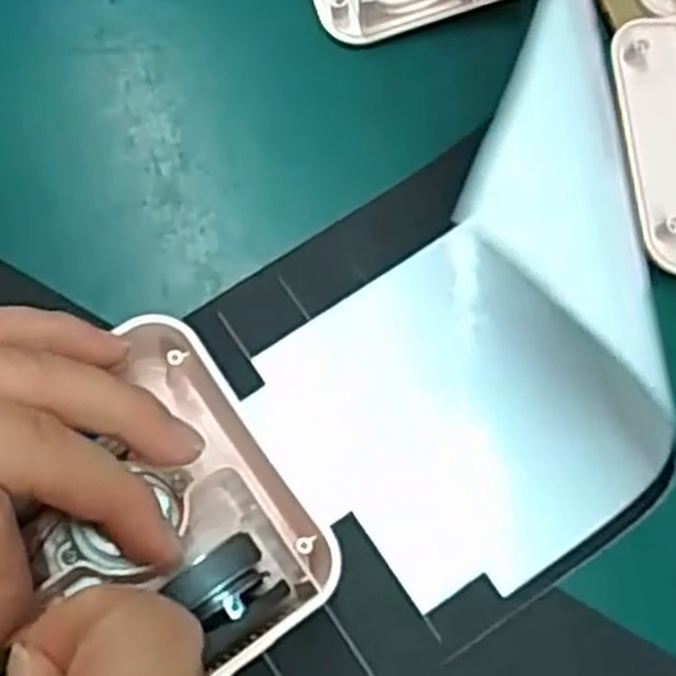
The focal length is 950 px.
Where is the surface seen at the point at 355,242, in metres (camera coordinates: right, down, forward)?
(0.006, -0.033, 0.332)

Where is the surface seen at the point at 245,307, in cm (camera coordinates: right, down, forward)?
(-3.2, -1.0, 32.3)

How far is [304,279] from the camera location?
327 millimetres

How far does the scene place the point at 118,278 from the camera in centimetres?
32.2

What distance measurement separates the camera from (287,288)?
32.6 centimetres

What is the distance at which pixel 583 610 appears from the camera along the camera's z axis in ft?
1.01

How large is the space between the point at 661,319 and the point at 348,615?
146 millimetres

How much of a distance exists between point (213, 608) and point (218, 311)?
0.344ft

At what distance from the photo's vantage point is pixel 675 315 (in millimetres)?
331

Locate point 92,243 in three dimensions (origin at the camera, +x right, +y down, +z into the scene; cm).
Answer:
(-8.5, -3.3, 32.5)

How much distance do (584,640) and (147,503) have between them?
152 mm

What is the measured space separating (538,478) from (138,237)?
6.27 inches

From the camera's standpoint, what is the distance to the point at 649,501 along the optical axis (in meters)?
0.29

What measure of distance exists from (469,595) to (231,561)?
8.5 cm

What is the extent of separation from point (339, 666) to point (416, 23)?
0.741 feet

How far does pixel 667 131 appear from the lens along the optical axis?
0.34 m

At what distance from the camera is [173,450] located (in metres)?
0.26

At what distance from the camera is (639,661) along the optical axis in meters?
0.30
